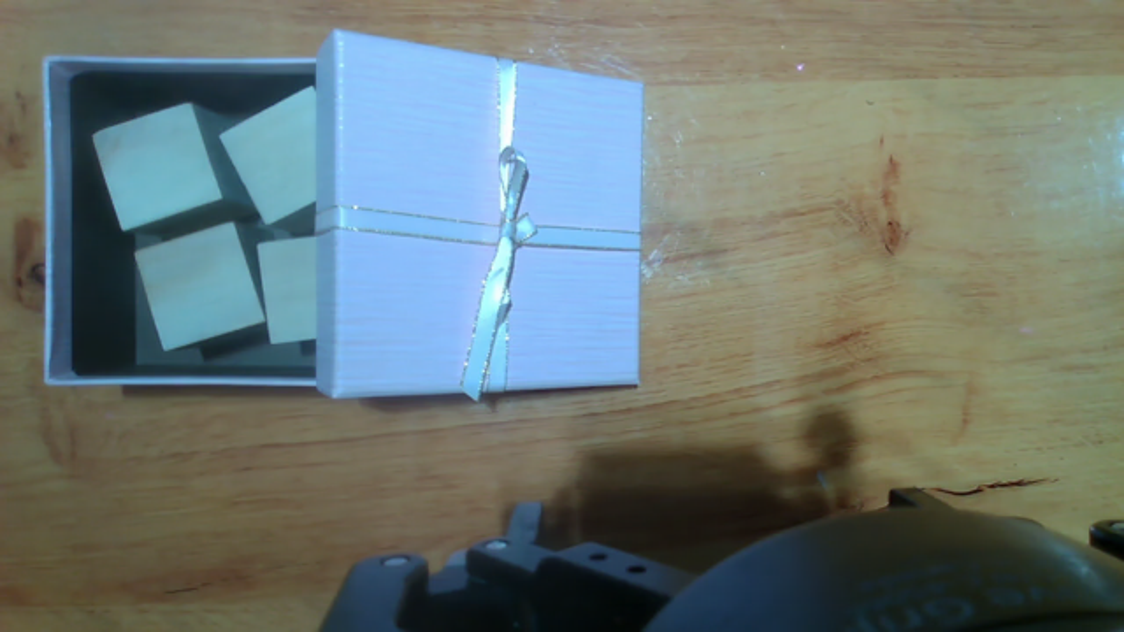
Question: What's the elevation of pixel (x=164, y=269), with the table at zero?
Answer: 1.9 inches

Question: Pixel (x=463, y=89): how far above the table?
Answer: 3.0 inches

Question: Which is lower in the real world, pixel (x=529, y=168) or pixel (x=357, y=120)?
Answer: pixel (x=529, y=168)

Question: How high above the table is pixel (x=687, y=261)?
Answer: 0.0 inches

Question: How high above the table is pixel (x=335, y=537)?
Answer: 0.0 inches

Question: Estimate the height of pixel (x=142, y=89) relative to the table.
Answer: 1.8 inches

